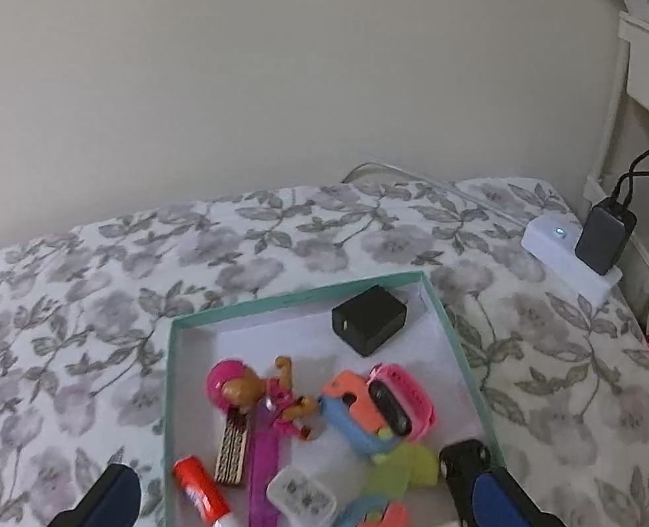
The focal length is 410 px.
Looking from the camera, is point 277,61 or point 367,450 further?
point 277,61

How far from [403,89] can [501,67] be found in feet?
0.451

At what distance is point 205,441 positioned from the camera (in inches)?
11.29

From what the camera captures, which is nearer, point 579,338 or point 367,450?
point 367,450

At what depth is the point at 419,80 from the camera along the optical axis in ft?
1.559

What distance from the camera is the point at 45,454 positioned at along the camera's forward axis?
28.2 centimetres

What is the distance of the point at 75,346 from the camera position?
1.231ft

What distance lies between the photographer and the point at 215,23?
0.420 meters

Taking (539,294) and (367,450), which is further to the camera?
(539,294)

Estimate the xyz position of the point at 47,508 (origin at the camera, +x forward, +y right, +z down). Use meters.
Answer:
(0.243, -0.242, 0.199)

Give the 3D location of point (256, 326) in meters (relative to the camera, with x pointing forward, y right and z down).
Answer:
(0.368, -0.062, 0.057)

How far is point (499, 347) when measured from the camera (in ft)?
1.093

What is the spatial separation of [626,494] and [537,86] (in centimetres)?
49.0

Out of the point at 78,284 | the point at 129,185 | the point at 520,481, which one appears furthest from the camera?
the point at 129,185

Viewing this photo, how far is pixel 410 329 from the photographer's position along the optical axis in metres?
0.351

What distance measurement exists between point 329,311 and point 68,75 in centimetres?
46.8

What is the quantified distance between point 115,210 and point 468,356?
533 mm

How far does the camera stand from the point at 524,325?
0.349 m

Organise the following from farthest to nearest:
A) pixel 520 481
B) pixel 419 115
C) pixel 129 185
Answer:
pixel 129 185 → pixel 419 115 → pixel 520 481

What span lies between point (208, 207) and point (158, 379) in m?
0.264

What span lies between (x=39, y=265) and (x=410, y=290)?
20.30 inches

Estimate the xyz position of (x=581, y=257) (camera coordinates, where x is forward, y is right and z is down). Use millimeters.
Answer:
(364, 265, -20)

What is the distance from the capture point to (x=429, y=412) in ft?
0.886
